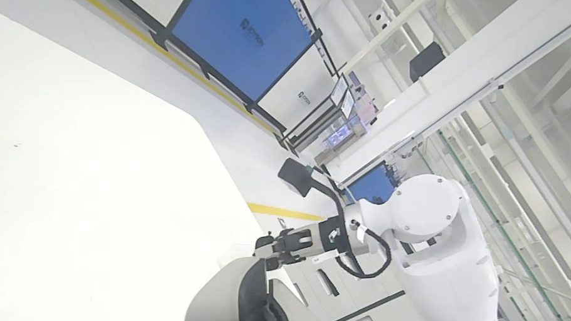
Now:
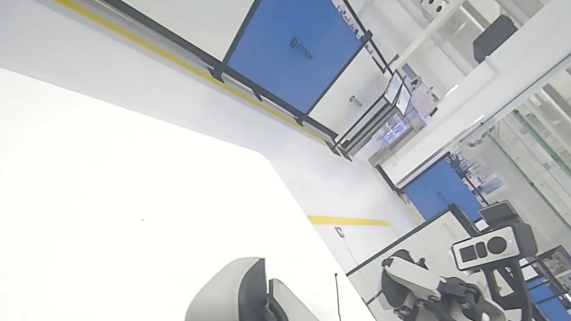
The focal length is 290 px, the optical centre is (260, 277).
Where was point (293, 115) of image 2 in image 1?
[241, 100]
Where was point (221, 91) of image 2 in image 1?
[163, 59]
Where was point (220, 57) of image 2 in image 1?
[164, 22]
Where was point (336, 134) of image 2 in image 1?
[284, 128]
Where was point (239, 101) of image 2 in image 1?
[183, 73]
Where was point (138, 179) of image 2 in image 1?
[21, 97]
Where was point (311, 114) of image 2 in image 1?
[260, 103]
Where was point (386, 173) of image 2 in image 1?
[330, 173]
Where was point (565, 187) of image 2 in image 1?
[473, 204]
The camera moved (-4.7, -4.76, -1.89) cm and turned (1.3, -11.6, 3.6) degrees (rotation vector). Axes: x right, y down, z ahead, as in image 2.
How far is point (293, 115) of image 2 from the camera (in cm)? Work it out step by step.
In image 1: (241, 100)
Lens distortion: small
Corrected for the turn = (241, 100) rotated by (-1.3, 11.6, -3.6) degrees = (289, 108)
Disparity in y = 108 - 115 = -7 px, too small to triangulate
Estimated depth: about 306.4 cm
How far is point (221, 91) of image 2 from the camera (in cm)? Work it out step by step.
In image 1: (163, 59)
Lens distortion: small
Corrected for the turn = (163, 59) rotated by (-1.3, 11.6, -3.6) degrees = (214, 84)
Disparity in x = 214 - 221 = -7 px, too small to triangulate
Estimated depth: about 219.4 cm
